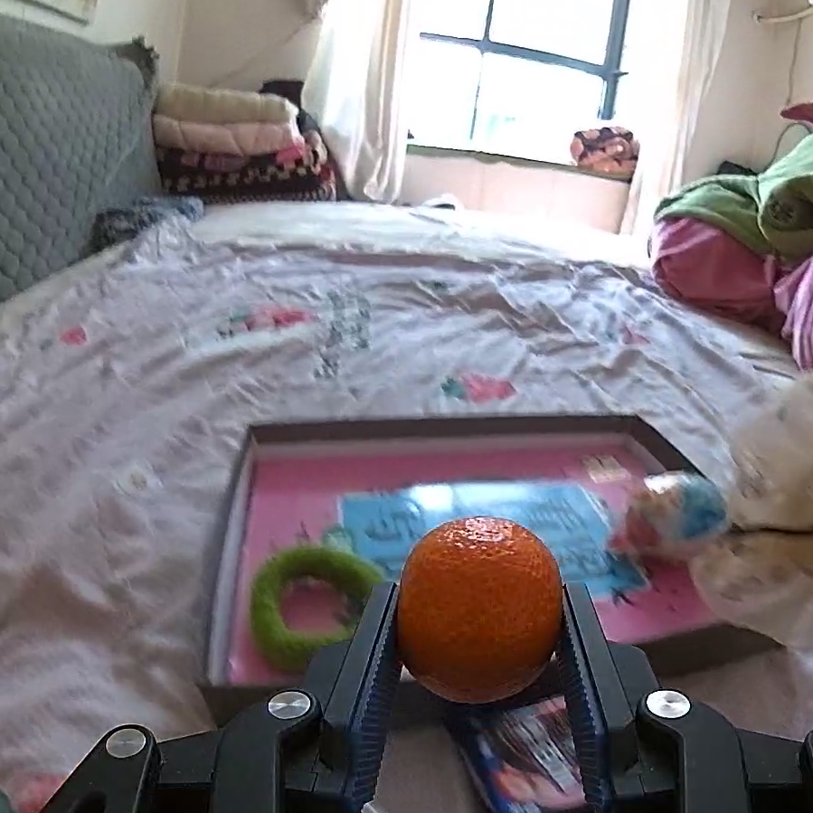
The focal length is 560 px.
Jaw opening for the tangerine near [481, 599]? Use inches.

around 1.2 in

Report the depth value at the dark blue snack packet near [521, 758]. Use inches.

around 7.3 in

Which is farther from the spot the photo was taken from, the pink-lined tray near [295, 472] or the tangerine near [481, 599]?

the pink-lined tray

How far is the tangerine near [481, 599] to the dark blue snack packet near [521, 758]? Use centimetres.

around 12.2 cm

